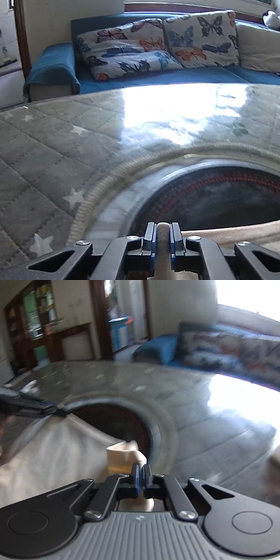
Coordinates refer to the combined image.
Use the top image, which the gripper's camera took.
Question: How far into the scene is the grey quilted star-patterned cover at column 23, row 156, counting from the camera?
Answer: 0.265 metres

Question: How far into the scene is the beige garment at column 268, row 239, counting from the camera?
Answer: 0.148 metres

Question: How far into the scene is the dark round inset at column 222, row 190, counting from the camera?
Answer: 0.217 metres

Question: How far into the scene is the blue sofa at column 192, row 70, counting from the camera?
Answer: 1.500 metres

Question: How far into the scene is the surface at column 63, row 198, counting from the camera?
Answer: 0.211 metres

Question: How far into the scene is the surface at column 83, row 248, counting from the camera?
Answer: 0.088 metres

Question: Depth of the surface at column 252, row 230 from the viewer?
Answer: 0.155 metres

